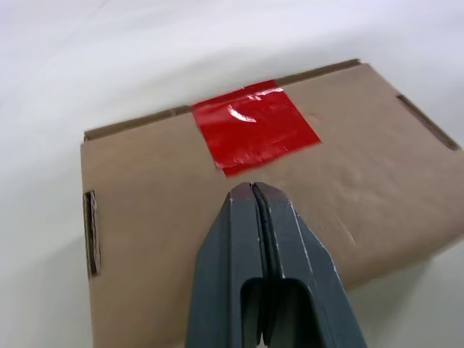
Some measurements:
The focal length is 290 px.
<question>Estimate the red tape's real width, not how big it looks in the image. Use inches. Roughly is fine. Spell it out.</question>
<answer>two inches</answer>
